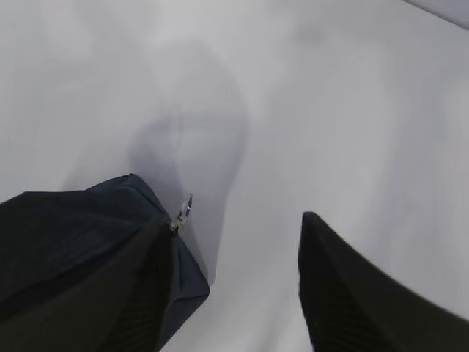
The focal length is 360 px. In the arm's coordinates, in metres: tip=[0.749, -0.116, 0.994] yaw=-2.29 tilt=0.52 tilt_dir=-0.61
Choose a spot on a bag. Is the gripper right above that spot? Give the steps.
Bag: at (100, 275)
Where the gripper would land: (243, 209)
Error right in the image: about -0.029 m
Error up in the image: about -0.002 m
Image right, in the arm's axes = (cos(yaw), sin(yaw)) = (cos(-2.29), sin(-2.29)) = (-0.659, -0.752)
Image up, in the arm's axes = (-sin(yaw), cos(yaw)) = (0.752, -0.659)
Move = error right * image right + error up * image up = -0.029 * (-0.659, -0.752) + (-0.002) * (0.752, -0.659) = (0.018, 0.023) m
New position = tip + move = (0.749, -0.116) + (0.018, 0.023) = (0.767, -0.093) m
Length of the move = sqrt(0.018^2 + 0.023^2) = 0.029 m
Lined up (within 0.02 m)? 0.029 >= 0.02, so no
